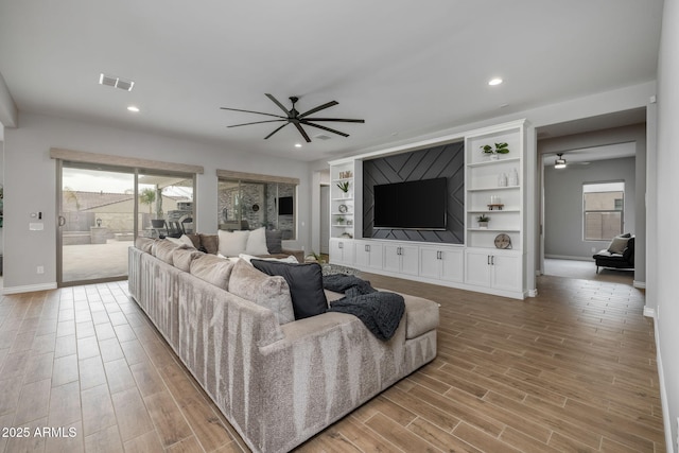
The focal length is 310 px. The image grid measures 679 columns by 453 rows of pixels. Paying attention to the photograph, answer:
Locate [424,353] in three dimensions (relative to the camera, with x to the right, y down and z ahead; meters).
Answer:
(0.66, 0.99, 2.40)

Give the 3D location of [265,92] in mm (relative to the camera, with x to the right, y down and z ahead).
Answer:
(-931, -1688, 3914)

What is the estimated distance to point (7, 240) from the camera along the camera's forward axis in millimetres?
4672

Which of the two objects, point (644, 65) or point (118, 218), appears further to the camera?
point (118, 218)

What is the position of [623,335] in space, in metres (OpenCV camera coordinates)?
(2.82, 1.09, 3.08)

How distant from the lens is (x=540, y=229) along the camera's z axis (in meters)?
6.39

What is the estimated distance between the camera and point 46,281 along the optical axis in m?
4.95

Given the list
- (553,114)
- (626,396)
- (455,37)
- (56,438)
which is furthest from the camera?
(553,114)

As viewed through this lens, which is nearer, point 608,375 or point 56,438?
point 56,438

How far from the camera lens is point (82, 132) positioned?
518 centimetres

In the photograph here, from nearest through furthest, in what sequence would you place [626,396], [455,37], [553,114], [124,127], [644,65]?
1. [626,396]
2. [455,37]
3. [644,65]
4. [553,114]
5. [124,127]

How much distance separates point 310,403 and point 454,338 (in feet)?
6.13

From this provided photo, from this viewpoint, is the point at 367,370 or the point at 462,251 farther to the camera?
the point at 462,251

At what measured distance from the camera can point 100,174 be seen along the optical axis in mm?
5523

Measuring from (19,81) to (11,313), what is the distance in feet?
8.98

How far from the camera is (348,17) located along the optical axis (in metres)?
2.49

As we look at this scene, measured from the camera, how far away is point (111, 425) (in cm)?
173

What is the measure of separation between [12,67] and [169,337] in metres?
3.37

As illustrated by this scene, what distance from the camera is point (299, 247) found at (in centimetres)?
847

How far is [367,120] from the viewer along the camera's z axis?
5.04 m

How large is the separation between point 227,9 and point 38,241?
501 cm

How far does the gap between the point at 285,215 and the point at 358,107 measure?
4.41m

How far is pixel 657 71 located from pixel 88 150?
7.84 metres
